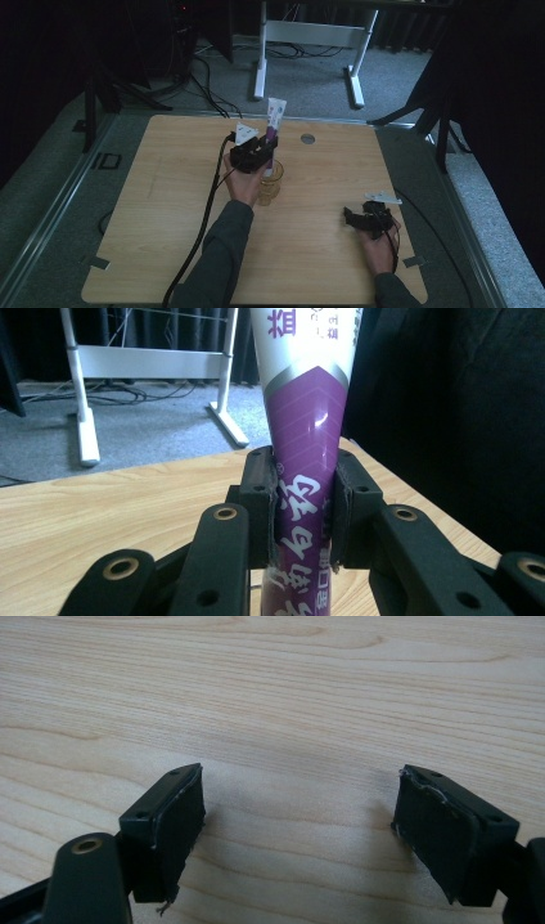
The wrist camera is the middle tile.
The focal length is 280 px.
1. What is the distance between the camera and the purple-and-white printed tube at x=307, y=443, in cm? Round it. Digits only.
8
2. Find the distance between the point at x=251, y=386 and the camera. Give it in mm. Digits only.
2423
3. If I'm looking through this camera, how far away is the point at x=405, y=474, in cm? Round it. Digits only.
135
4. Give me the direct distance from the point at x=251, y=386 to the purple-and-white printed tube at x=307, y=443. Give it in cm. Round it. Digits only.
244
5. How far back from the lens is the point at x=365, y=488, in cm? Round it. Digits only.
8
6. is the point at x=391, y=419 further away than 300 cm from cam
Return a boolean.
False
